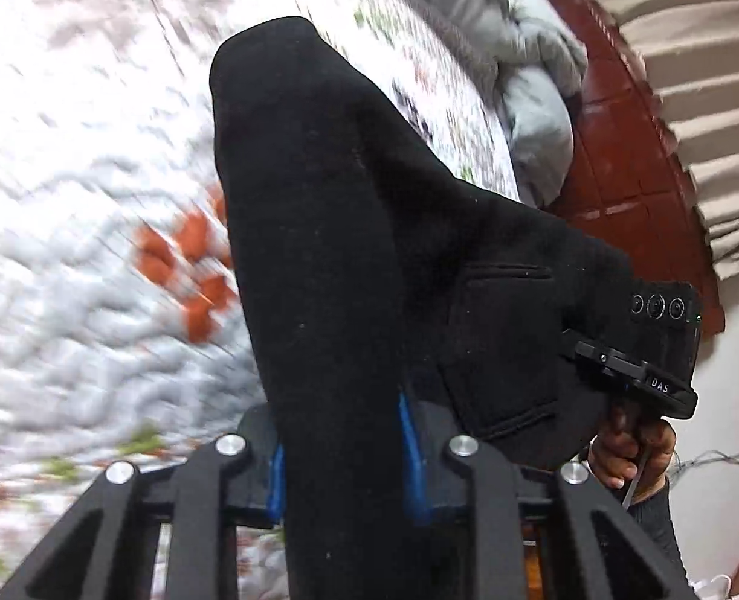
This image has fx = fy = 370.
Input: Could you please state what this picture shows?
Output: The picture shows a black garment being held by handheld grippers above a bed with a white floral quilt.
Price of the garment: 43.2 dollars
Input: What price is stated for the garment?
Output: The stated price of the garment is 43.2 dollars.
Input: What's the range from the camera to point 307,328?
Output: 0.082 metres
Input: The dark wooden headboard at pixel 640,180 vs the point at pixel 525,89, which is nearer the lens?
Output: The point at pixel 525,89
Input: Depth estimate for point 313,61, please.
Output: 0.090 metres
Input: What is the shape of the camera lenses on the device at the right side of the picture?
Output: Round
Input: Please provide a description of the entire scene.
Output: A black garment is held up by a gripper over a bed covered with a white quilt in a floral pattern. To the right, a hand grips another handheld device that is also holding the garment. Grey bedding, a reddish-brown wooden panel and a pale curtain appear in the upper right.
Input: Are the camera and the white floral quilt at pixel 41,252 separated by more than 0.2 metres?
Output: No
